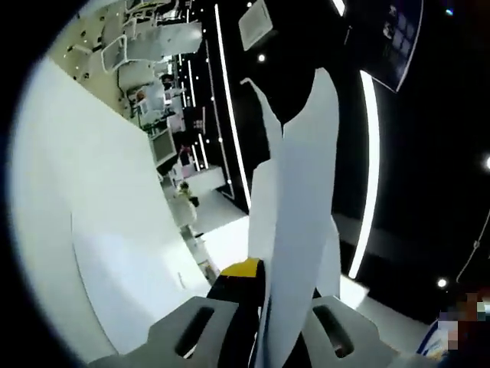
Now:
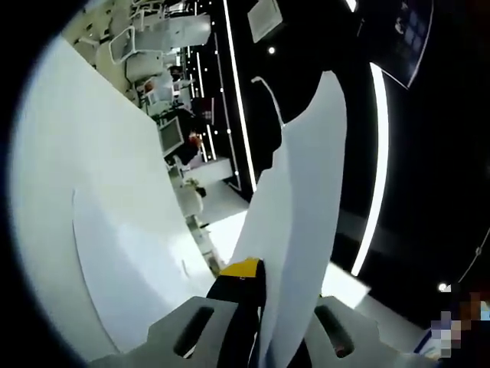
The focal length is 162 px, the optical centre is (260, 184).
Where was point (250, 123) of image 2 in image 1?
[242, 131]
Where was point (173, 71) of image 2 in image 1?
[164, 80]
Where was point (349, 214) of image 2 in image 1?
[343, 217]
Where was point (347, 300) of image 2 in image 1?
[347, 302]
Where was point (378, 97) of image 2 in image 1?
[368, 101]
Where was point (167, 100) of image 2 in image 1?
[158, 109]
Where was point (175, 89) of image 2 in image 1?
[167, 98]
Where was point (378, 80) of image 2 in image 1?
[368, 83]
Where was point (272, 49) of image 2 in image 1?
[262, 57]
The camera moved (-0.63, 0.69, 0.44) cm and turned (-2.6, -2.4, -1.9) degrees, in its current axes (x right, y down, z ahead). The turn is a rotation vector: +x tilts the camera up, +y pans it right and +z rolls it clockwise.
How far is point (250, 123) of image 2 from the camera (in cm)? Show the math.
In image 1: (242, 131)
Lens distortion: small
With the camera's turn undone = (242, 131) rotated by (2.6, 2.4, 1.9) degrees = (251, 122)
Shift in x = 251 - 250 = 1 px, too small to triangulate
Depth by eye: about 411.3 cm
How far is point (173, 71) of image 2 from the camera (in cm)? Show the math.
In image 1: (164, 80)
Lens distortion: too large to triangulate
Depth by eye: about 253.1 cm
